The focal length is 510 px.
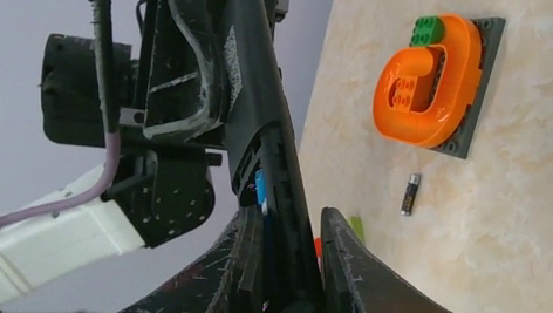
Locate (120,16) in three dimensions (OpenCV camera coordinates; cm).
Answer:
(-22.9, -20.5, 75.6)

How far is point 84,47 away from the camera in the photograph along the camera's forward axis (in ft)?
1.083

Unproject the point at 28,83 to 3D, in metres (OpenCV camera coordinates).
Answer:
(-0.345, -0.102, 0.726)

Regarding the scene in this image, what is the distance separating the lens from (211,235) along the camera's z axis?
0.829 metres

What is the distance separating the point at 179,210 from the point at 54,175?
0.452 m

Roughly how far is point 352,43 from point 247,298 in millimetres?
650

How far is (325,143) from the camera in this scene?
72.5 cm

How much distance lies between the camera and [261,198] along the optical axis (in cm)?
15.3

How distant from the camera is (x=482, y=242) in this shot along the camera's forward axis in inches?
15.90

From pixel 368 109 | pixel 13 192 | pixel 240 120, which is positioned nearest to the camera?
pixel 240 120

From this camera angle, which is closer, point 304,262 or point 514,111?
point 304,262

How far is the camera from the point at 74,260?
383mm

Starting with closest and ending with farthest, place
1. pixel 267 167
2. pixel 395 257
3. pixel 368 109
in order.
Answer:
pixel 267 167
pixel 395 257
pixel 368 109

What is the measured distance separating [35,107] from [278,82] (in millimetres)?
652

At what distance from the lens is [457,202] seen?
441 mm

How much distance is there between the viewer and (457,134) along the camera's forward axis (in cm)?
44.0

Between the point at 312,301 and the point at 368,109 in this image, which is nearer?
the point at 312,301

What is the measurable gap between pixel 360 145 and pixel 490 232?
0.249 metres

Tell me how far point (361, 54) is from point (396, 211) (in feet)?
0.800

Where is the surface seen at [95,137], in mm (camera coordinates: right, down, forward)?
(-122, -13, 350)

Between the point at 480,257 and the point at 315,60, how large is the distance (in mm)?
521

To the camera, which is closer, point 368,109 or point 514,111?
point 514,111

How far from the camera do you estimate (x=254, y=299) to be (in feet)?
0.365
